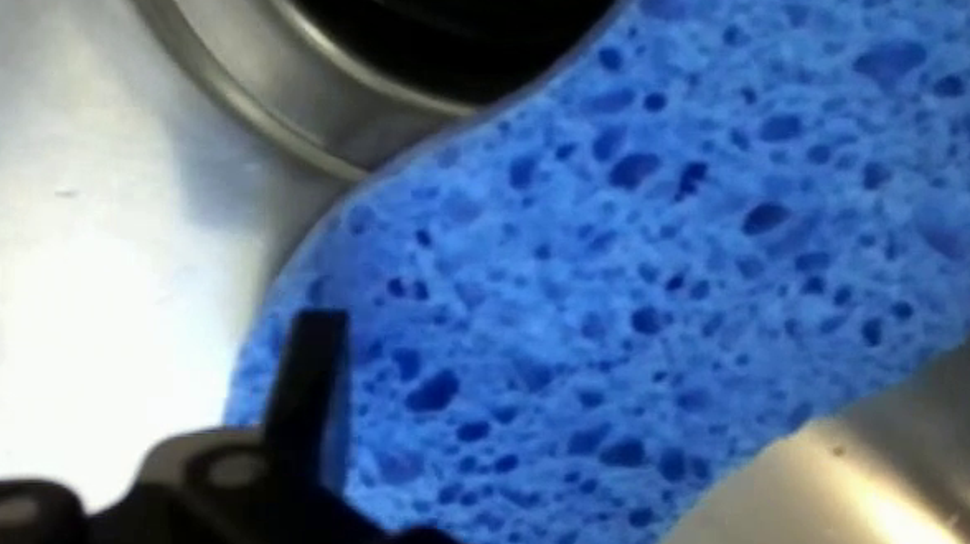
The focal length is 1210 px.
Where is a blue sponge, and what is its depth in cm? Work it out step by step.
Position in the image: (682, 253)
Endpoints: (504, 104), (840, 406)
Size in the image = sqrt((840 - 504)**2 + (406 - 104)**2) = 452 px
Physical size ~ 6.2 cm
Distance from the camera = focal length * physical size / size in the image = 1210 * 6.2 / 452 = 16.6 cm
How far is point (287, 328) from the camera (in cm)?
14.9
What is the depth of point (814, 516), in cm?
19.9
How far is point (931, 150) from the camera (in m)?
0.15
